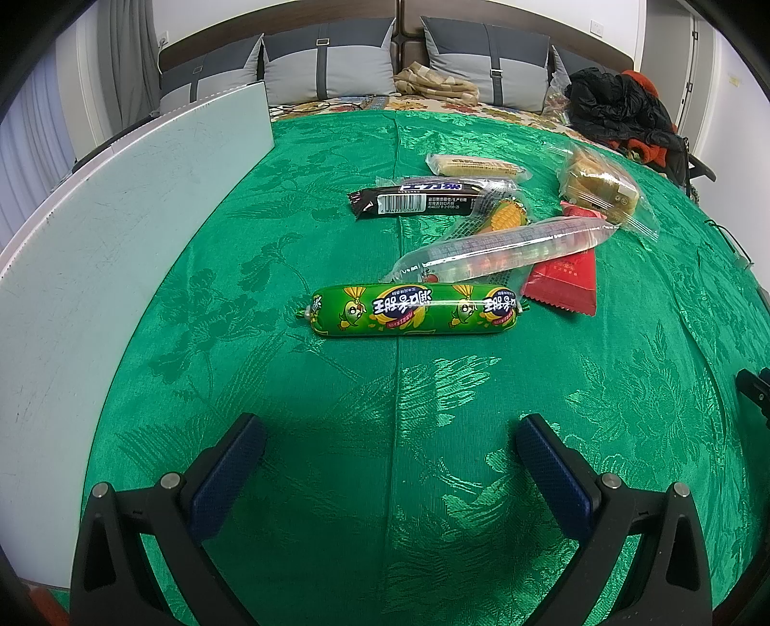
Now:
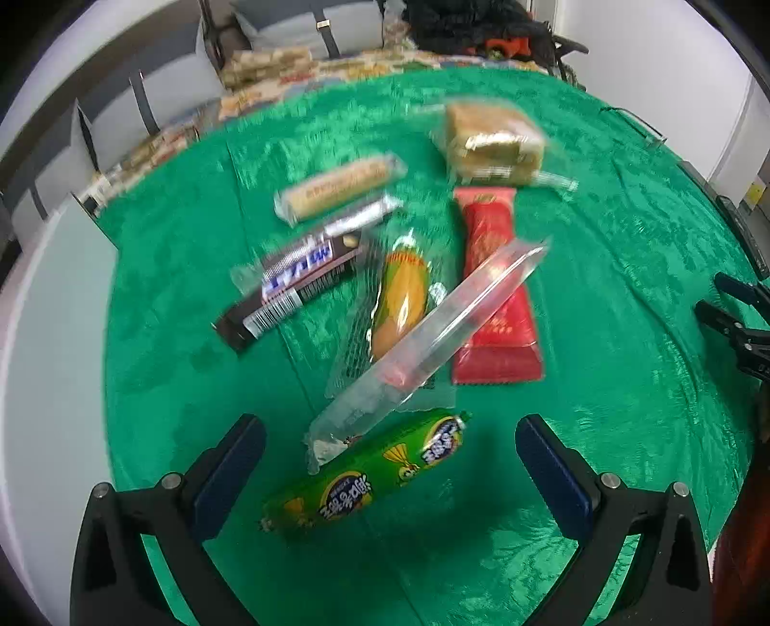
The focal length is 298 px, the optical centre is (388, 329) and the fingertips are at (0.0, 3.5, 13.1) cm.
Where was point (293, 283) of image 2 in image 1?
[426, 191]
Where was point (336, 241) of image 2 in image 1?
[466, 185]
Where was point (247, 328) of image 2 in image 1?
[377, 201]
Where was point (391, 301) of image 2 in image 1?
[495, 219]
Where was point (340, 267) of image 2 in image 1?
[463, 198]
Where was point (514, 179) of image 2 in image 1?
[610, 214]
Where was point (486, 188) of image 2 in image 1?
[586, 208]
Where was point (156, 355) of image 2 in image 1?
[281, 203]
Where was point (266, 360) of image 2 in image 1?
[379, 228]
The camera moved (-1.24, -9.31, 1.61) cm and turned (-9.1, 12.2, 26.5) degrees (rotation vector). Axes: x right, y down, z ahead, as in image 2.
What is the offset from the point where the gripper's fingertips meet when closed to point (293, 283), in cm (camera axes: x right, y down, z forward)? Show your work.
Same point in image 1: (426, 191)
Lens distortion: too large to triangulate
Depth by eye ≈ 15.4 cm
Right of the camera ≈ -5.1 cm
Down from the camera ≈ -2.5 cm
From the fingertips = (right, down, depth) − fingertips = (-5.1, -2.5, 15.4) − (0.0, 3.5, 13.1) = (-5.1, -6.0, 2.3) cm
If I closed now, would that point be between the fingertips? no
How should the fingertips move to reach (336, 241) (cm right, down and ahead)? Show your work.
Same point in image 1: (466, 185)
Lens distortion: too large to triangulate
Depth by eye ≈ 16.8 cm
Right of the camera ≈ -3.0 cm
Down from the camera ≈ -5.1 cm
From the fingertips = (right, down, depth) − fingertips = (-3.0, -5.1, 16.8) − (0.0, 3.5, 13.1) = (-3.0, -8.6, 3.7) cm
If I closed now, would that point be between the fingertips? no
